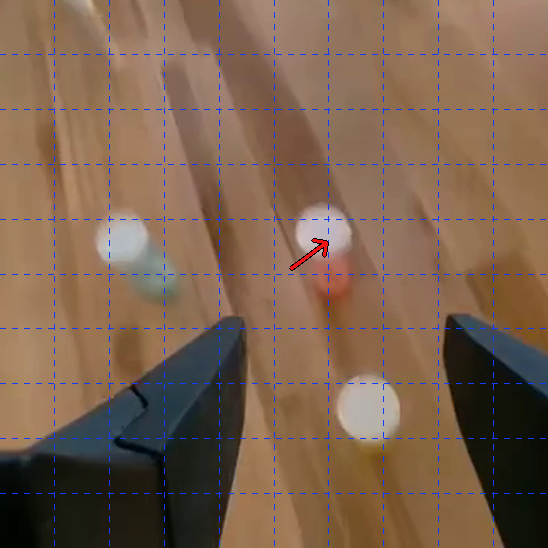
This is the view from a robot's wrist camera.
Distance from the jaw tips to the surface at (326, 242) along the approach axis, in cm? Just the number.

15.8

